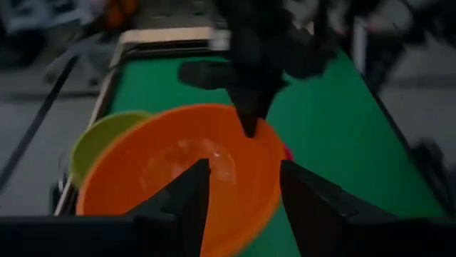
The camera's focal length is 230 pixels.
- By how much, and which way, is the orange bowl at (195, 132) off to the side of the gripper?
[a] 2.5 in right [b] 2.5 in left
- b
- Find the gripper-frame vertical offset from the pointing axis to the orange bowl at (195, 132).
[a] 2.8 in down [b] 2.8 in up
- a
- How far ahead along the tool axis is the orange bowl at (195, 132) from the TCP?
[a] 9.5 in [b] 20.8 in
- a
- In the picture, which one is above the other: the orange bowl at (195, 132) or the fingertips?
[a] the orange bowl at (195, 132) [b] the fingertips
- a
